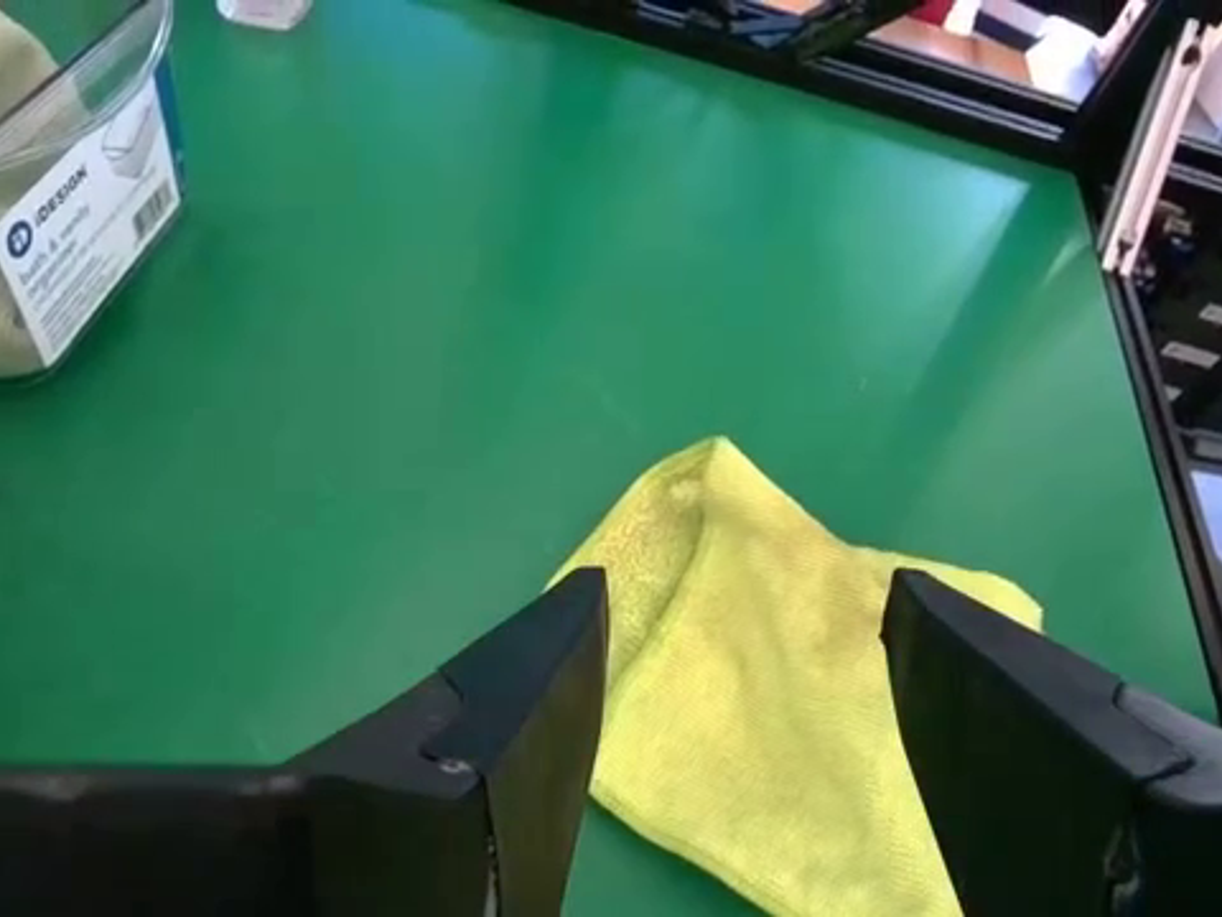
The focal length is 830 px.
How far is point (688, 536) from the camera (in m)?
0.315
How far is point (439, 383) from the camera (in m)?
0.351
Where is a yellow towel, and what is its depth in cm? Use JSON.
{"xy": [752, 765], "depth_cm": 27.1}
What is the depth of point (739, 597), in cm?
30.3
